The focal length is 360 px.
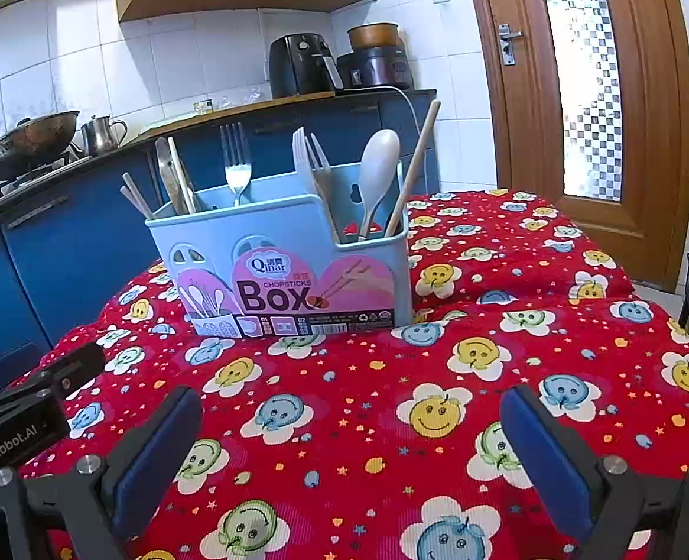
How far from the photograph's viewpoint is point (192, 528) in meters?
0.130

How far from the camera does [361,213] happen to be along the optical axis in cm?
27.9

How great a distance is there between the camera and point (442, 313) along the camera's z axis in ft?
0.934

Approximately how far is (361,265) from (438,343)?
7.1 centimetres

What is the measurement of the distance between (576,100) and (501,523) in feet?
4.907

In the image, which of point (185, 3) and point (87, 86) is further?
point (185, 3)

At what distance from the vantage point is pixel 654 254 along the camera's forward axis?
1060 mm

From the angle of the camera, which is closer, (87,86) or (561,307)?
(561,307)

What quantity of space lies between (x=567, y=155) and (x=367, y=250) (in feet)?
4.571

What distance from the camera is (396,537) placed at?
0.118m

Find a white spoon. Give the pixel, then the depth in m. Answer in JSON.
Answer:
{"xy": [377, 168], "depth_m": 0.241}

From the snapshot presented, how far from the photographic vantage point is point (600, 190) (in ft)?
3.795

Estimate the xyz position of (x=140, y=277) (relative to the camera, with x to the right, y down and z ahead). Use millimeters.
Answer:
(-278, -4, 438)

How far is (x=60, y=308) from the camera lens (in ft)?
1.995

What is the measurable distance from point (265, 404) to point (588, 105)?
1490 millimetres

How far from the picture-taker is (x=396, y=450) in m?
0.159

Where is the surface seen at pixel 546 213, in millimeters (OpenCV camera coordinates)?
(260, -87, 410)

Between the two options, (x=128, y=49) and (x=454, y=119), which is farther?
(x=454, y=119)

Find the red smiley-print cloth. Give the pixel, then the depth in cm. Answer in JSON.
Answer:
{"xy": [379, 405], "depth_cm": 18.9}

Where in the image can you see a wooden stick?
[413,168]

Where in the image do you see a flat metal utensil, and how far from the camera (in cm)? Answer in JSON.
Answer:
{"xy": [174, 178], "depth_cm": 28.0}
